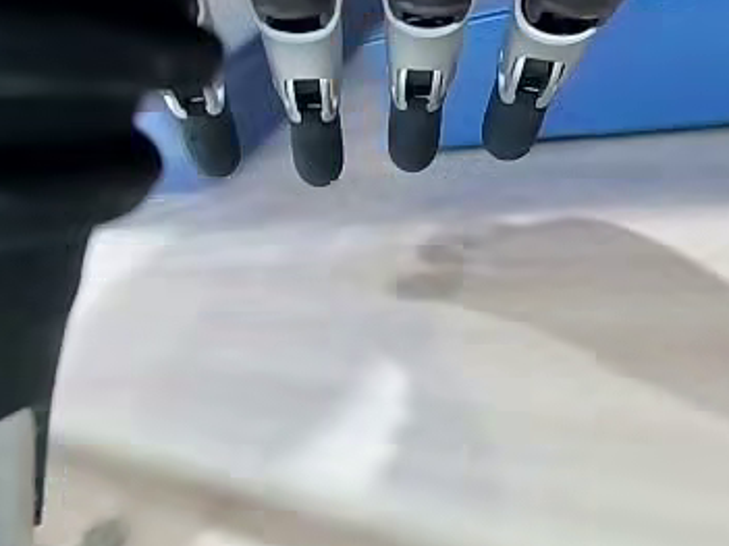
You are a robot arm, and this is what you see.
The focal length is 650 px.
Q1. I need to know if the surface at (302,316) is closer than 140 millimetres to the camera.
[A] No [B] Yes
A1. A

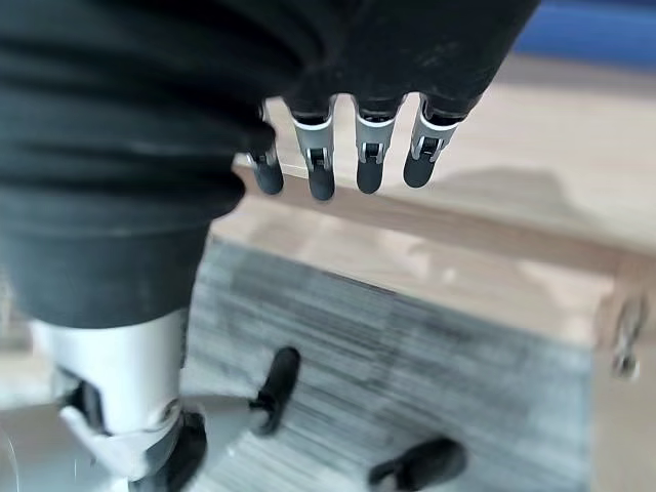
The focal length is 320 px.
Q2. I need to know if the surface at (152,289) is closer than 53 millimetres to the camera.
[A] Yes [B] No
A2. B

